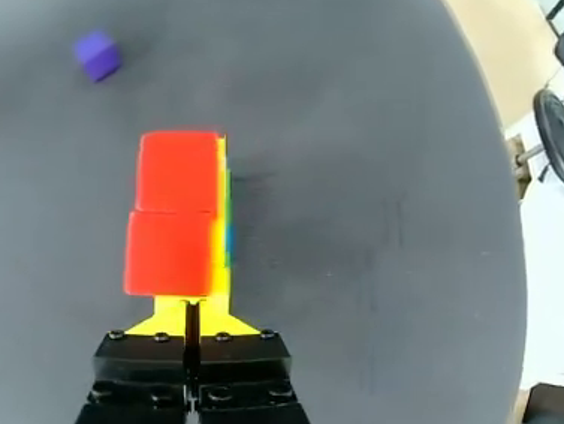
Q: Please compute the straight-line distance between point <112, 207> and point <145, 98>. I need it in inches. Roughly is fine.
A: Roughly 4 in in a straight line.
Q: How far into the scene is point <439, 297>, counting from the camera, in inches? Roughly is fine.
A: That's 10 in.
Q: Length of the straight line joining point <147, 51> and point <225, 39>, in inches? Roughly is fine.
A: Somewhere around 3 in.
Q: Depth to point <145, 98>, please. I need it in inches. Roughly is fine.
A: It's 9 in away.
Q: How far is point <147, 51> from where the picture was taken, in inches? Roughly is fine.
A: About 10 in from the camera.
Q: Give me the depth of point <112, 207>. I need it in inches. Roughly is fine.
A: About 8 in from the camera.
Q: If I drew a straight line from point <234, 105> to point <92, 74>, how long would it be, in inches? Roughly is fine.
A: The distance is about 5 in.
Q: Under 8 in from the camera, point <225, 39>?
A: no
